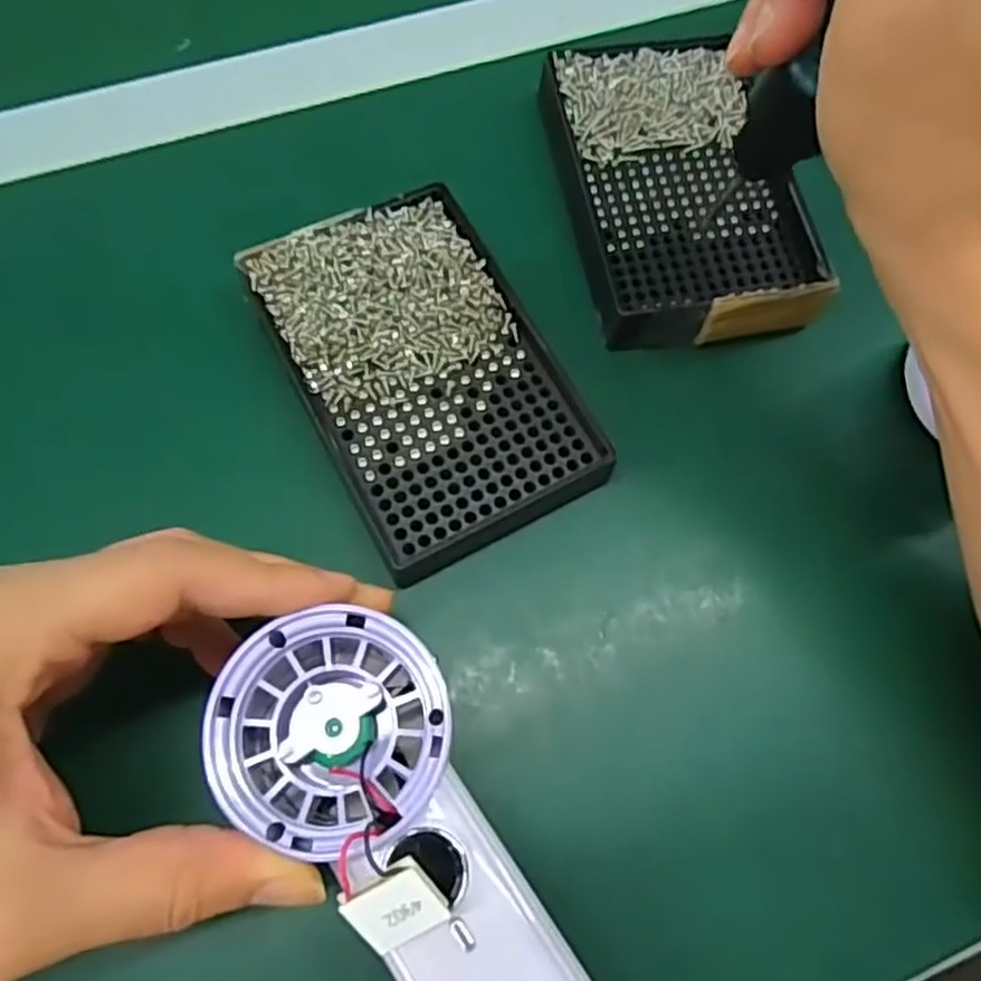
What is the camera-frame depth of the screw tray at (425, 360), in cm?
27.9
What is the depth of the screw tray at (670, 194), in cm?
31.5
